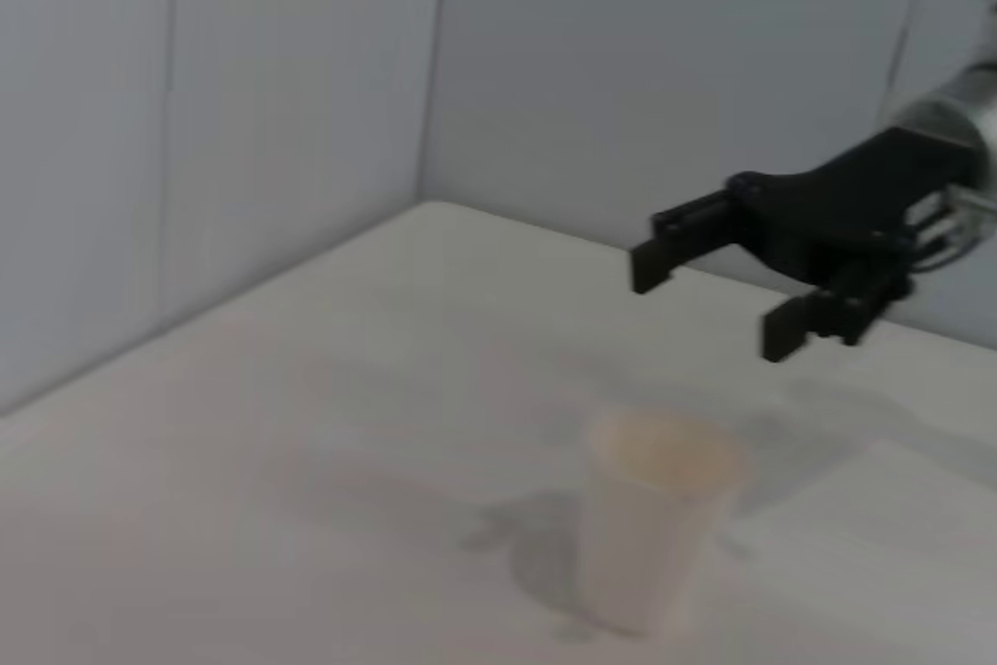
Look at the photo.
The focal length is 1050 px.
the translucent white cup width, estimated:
2 inches
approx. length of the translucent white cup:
4 inches
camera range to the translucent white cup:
18 inches
